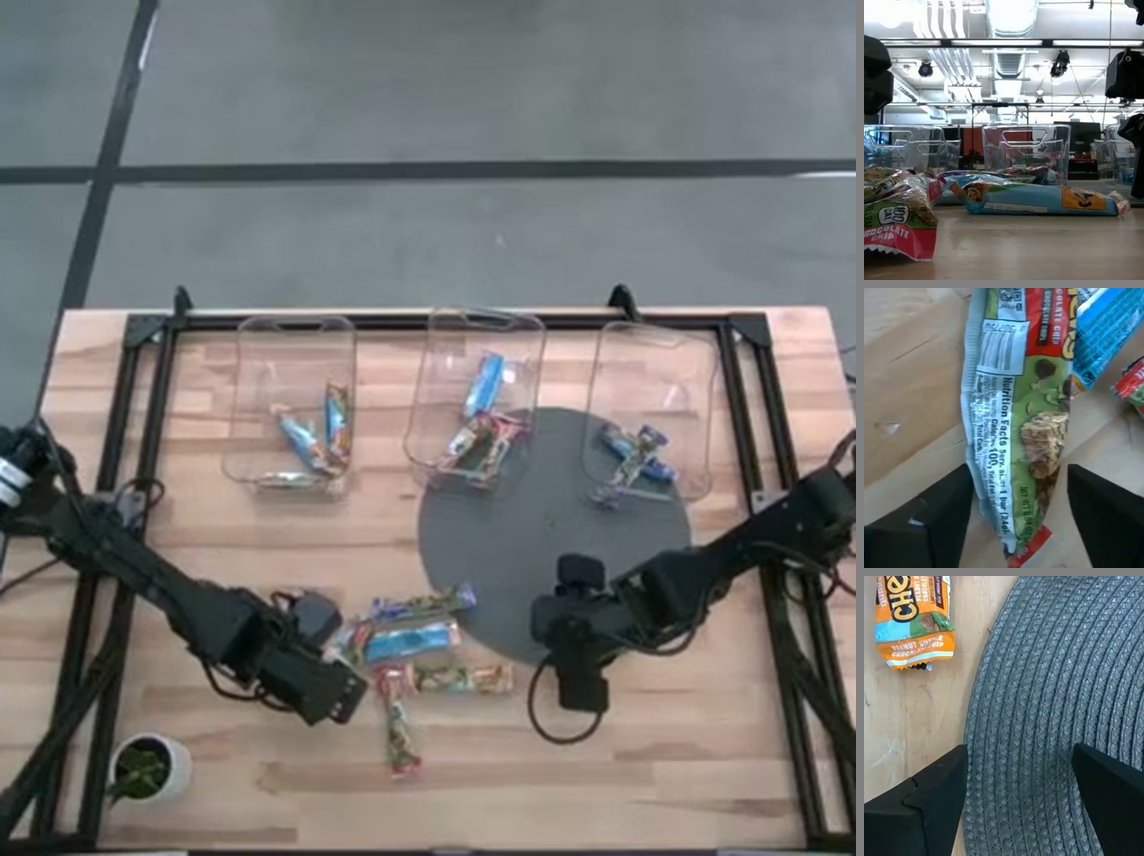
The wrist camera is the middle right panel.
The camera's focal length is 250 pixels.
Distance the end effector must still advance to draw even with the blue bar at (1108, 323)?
Approx. 1.1 centimetres.
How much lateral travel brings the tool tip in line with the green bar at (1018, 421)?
Left 0.2 centimetres.
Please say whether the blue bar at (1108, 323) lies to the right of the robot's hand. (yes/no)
Yes.
